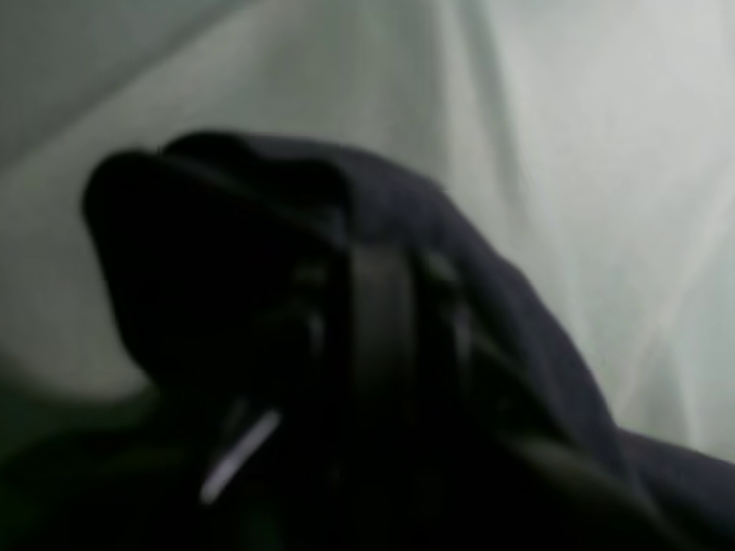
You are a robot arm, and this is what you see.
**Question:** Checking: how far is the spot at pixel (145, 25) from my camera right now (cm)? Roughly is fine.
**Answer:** 28 cm

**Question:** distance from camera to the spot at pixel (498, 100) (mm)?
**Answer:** 360 mm

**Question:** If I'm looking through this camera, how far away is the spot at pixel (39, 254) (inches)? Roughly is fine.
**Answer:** 9 in

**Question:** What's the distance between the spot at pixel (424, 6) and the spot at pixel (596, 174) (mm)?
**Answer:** 117 mm

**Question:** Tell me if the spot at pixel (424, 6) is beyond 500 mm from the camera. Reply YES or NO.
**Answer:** NO

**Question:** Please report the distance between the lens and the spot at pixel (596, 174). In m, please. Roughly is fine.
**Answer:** 0.38 m

